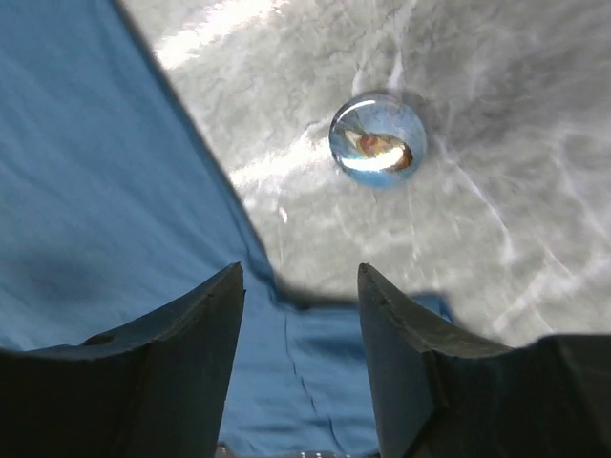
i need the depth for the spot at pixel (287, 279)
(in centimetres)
24.4 centimetres
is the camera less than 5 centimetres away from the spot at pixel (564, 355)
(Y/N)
Y
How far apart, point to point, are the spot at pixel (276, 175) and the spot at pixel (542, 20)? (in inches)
5.0 inches
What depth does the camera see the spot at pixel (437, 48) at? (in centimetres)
14.2 centimetres
